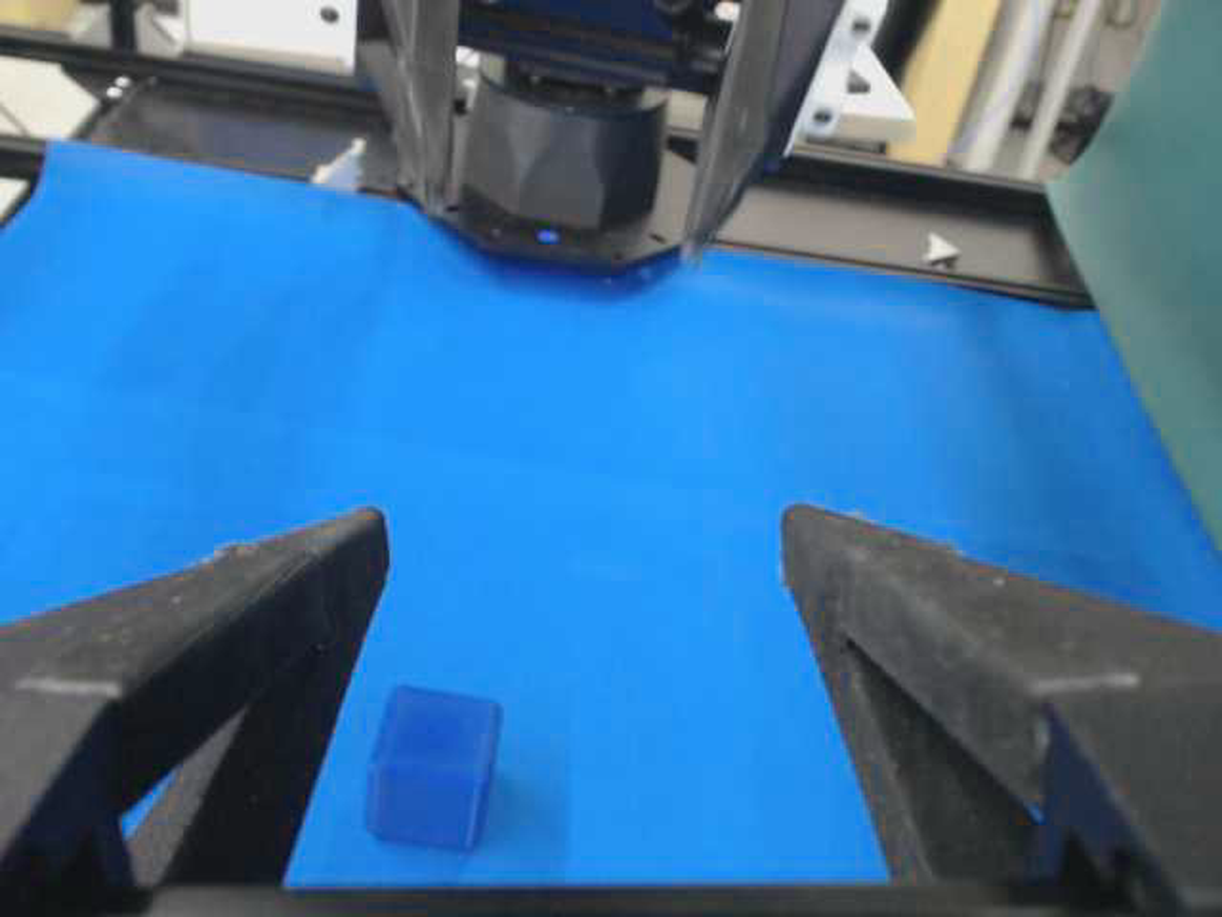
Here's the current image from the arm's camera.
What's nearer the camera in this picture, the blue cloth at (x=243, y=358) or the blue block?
blue block
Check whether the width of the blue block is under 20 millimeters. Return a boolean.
false
